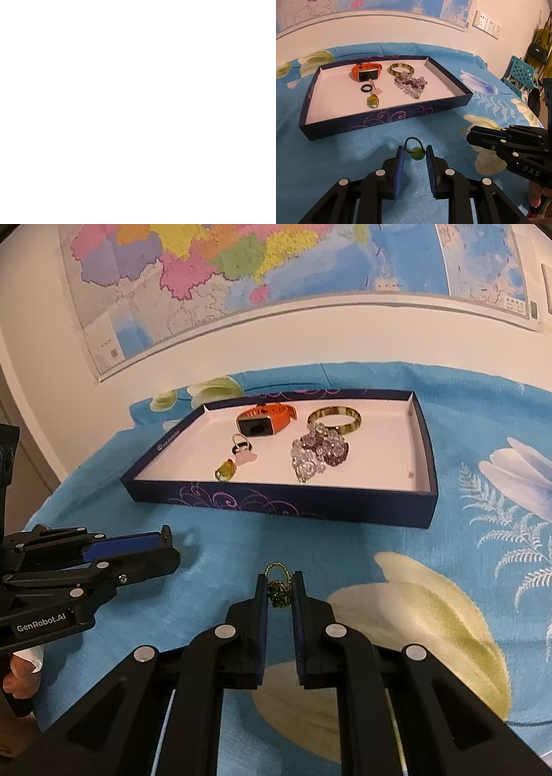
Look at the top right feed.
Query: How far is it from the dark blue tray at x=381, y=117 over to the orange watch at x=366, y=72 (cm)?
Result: 12.0cm
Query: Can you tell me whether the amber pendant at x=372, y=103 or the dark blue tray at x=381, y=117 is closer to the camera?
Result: the dark blue tray
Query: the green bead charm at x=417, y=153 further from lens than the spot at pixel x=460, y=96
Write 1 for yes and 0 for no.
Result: 0
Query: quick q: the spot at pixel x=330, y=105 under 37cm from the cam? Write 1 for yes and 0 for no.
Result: 1
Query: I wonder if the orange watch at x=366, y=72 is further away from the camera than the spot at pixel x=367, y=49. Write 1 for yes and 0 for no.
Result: 0
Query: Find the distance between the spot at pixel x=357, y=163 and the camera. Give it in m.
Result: 0.123m
